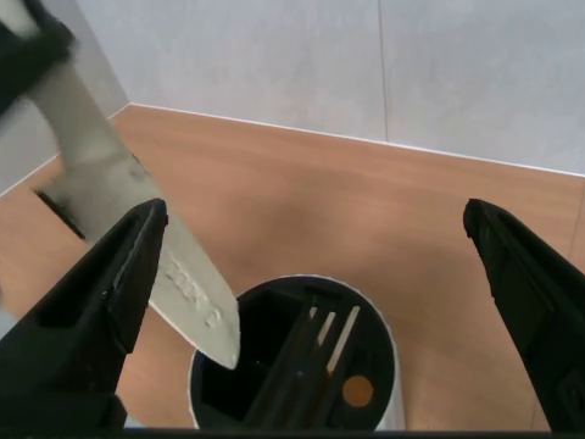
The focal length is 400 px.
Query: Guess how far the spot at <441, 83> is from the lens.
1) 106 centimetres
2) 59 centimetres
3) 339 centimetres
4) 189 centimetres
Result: 2
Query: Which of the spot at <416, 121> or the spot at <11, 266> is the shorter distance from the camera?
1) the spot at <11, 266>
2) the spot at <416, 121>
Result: 2
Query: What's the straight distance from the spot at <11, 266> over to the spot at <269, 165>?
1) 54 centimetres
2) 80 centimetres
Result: 1
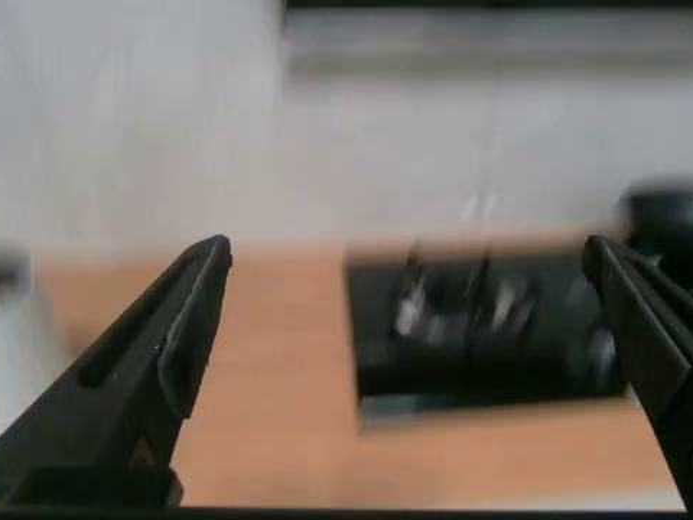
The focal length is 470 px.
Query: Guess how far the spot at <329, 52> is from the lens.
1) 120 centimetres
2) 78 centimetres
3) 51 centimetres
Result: 2
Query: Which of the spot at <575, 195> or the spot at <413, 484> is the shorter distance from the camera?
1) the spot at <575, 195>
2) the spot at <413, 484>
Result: 2
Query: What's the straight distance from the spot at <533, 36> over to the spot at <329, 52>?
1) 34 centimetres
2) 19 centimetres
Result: 1
